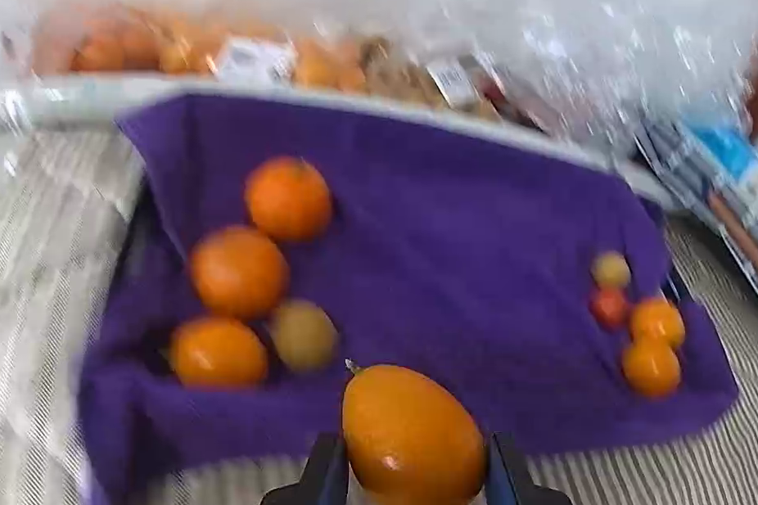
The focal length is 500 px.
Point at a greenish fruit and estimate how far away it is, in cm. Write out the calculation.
Location: (305, 334)
Endpoints: (293, 299), (315, 369)
Span in the image = √((315 - 293)² + (369 - 299)²) = 73 px
Real span ≈ 3.0 cm
Distance = focal length · real span / span in the image = 500 · 3.0 / 73 = 20.5 cm
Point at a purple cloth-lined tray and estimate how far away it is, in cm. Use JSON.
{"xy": [448, 218], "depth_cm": 30.2}
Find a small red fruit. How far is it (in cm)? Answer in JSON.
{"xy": [610, 308], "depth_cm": 27.9}
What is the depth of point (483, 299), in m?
0.266
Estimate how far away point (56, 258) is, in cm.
20.7
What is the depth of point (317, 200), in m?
0.242
